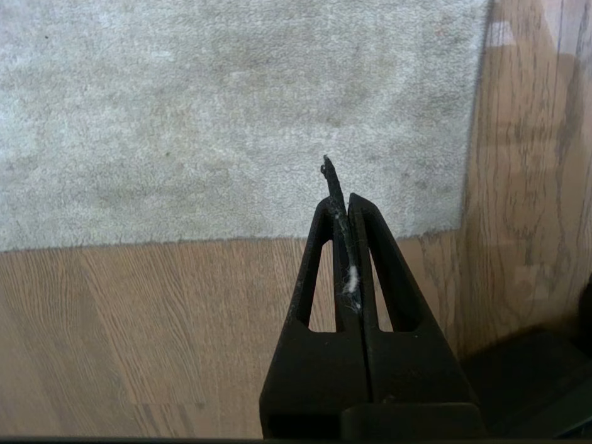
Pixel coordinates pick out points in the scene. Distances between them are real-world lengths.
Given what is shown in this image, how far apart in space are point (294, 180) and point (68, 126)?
25.8 cm

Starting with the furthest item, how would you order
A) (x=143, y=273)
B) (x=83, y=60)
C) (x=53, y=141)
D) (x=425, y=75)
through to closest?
(x=143, y=273), (x=53, y=141), (x=83, y=60), (x=425, y=75)

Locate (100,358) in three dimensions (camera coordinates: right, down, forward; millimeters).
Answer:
(-290, 204, 611)

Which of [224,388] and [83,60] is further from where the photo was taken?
[224,388]

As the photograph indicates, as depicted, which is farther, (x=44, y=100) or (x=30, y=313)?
(x=30, y=313)

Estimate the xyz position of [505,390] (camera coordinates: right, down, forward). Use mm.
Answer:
(244, 196, 460)

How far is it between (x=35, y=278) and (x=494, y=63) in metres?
0.626

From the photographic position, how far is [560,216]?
47.1 centimetres

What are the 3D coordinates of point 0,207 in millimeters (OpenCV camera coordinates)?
(-365, -17, 512)

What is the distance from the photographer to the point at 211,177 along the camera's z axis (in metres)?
0.470

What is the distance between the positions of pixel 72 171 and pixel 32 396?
41.0 centimetres

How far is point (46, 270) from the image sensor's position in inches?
21.80

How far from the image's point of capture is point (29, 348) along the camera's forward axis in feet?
2.011

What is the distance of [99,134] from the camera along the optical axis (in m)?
0.461

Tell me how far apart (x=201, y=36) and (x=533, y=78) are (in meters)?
0.345

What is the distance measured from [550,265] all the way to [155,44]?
525 millimetres

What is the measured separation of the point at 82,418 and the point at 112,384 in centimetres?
10.1

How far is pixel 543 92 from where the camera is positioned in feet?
1.374

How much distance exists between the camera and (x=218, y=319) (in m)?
0.563

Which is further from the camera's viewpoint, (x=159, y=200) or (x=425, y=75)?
(x=159, y=200)

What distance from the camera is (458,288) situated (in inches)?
20.51

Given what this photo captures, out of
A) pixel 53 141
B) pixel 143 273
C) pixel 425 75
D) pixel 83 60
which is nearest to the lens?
pixel 425 75

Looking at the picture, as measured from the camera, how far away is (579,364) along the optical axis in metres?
0.457
